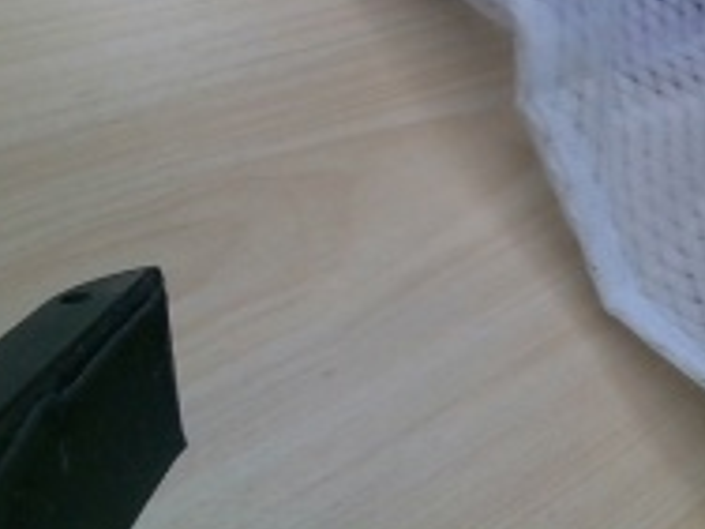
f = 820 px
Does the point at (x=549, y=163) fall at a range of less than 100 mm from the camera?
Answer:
No.
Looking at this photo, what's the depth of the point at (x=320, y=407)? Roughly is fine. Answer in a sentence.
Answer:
The camera sees the point at (x=320, y=407) at a depth of 175 mm.
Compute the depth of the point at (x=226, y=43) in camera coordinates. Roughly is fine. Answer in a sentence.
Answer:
The distance between the lens and the point at (x=226, y=43) is 223 mm.
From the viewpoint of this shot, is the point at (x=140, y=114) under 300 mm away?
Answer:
Yes.
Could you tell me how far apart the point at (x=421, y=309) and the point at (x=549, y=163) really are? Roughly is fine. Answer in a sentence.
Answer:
The 3D distance between the point at (x=421, y=309) and the point at (x=549, y=163) comes to 48 mm.
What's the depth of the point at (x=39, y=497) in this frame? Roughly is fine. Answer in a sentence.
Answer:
From the viewpoint of this photo, the point at (x=39, y=497) is 73 mm away.
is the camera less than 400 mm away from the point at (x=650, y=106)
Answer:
Yes.
